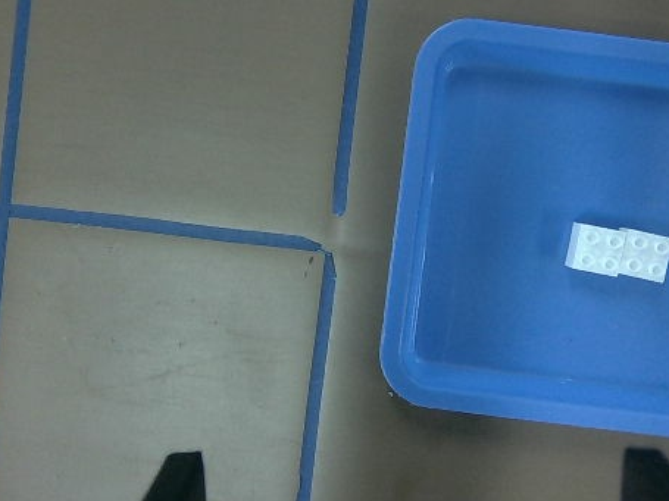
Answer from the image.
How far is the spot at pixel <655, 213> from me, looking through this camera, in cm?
47.8cm.
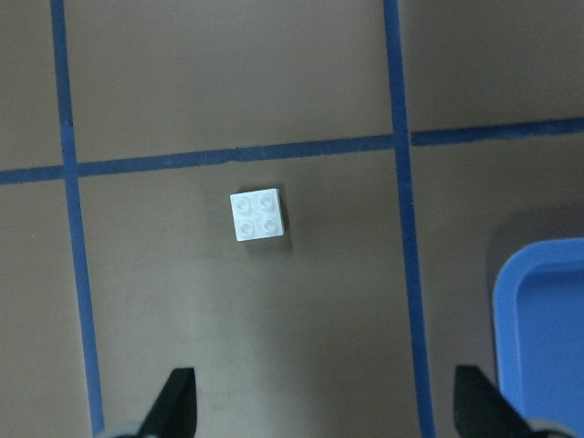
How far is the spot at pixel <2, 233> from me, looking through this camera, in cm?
31.4cm.
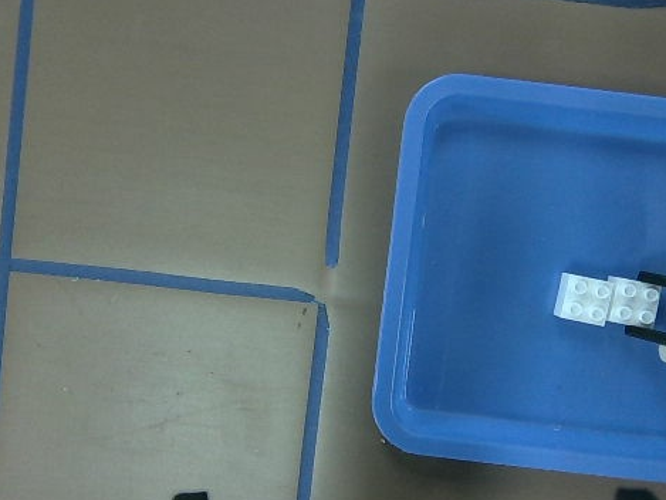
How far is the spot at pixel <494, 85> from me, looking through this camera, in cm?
44.5cm.
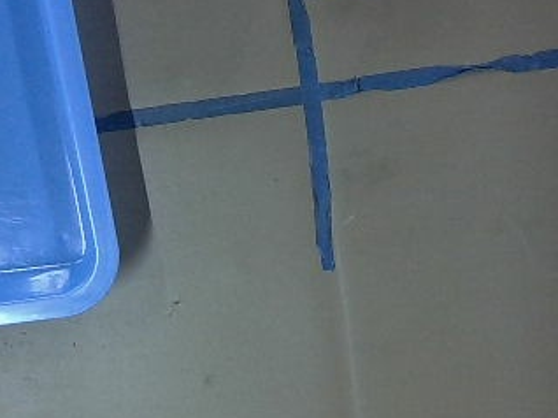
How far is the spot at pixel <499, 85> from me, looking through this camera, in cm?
45.1cm.
